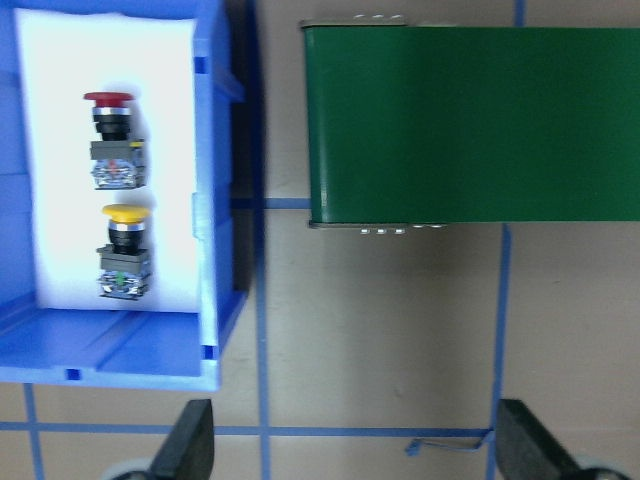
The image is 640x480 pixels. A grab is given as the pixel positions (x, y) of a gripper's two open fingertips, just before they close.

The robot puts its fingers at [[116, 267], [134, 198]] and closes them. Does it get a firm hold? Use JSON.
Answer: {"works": false, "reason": "finger_hits_object"}

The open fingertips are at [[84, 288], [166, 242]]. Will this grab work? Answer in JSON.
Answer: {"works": false, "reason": "blocked"}

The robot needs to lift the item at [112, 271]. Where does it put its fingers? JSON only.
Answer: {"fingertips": [[92, 250], [160, 252]]}

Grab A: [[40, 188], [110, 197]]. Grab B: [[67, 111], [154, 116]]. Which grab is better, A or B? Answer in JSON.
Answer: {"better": "B", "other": "slips"}

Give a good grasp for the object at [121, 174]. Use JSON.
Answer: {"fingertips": [[85, 143], [152, 139]]}

